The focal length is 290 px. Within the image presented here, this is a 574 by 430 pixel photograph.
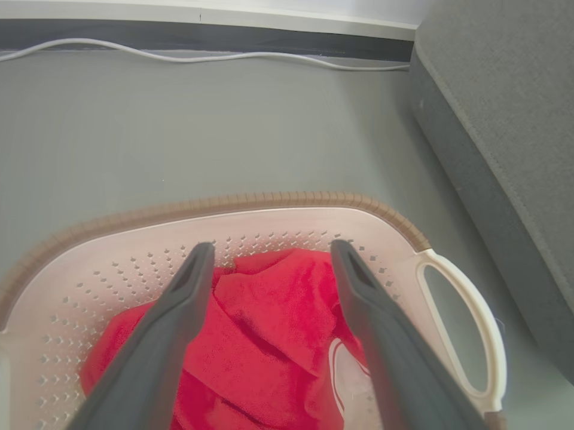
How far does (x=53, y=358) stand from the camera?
21.9 cm

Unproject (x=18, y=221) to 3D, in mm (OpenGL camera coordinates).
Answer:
(-307, -7, -317)

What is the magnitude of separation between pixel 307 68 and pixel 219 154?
11.03 inches

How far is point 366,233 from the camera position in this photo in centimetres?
25.3

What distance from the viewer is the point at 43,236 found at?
318mm

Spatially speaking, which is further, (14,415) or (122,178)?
(122,178)

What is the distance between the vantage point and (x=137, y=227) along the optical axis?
208mm

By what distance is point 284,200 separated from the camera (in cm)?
23.4

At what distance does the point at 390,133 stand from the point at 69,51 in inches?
21.50

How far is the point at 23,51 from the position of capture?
408mm

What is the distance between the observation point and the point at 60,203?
0.339m

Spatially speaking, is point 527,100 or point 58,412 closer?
point 58,412

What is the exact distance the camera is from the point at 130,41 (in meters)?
0.470

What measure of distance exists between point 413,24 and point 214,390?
71.7 centimetres

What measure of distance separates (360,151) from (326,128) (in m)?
0.074

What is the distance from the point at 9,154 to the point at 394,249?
45.9cm

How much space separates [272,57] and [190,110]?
214mm

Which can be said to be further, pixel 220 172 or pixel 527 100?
pixel 220 172

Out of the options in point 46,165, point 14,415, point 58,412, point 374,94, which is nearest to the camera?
point 14,415

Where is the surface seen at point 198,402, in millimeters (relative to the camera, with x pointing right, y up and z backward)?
(-72, -153, -227)

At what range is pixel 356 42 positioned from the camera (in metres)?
0.603

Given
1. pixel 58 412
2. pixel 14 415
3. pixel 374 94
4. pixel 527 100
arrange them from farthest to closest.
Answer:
1. pixel 374 94
2. pixel 527 100
3. pixel 58 412
4. pixel 14 415

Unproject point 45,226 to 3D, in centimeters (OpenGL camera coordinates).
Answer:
(-27.9, -1.2, -32.3)
